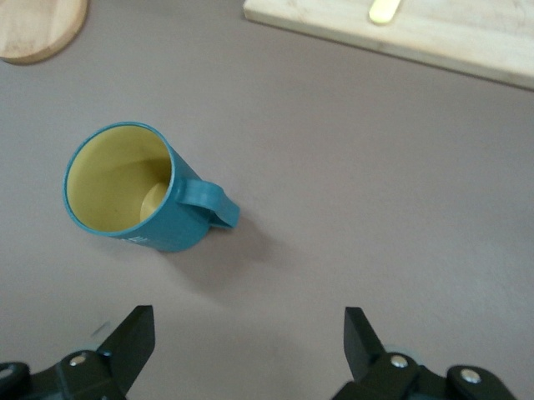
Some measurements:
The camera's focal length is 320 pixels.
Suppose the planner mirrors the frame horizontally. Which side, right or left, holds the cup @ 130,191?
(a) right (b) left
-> a
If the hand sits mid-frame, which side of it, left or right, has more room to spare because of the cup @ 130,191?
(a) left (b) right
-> b
